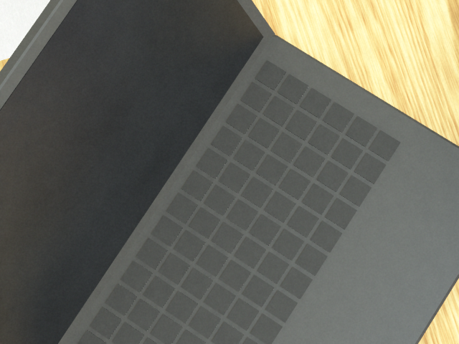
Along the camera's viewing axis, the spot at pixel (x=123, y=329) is 24.0 in out.
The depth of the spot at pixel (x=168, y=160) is 23.9 in.
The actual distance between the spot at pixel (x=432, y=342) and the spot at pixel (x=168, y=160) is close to 8.7 in.
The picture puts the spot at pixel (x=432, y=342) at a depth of 23.9 in.
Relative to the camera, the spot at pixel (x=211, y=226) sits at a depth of 24.3 in.
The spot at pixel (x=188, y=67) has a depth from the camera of 22.7 in.
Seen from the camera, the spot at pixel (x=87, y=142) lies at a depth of 21.1 in.
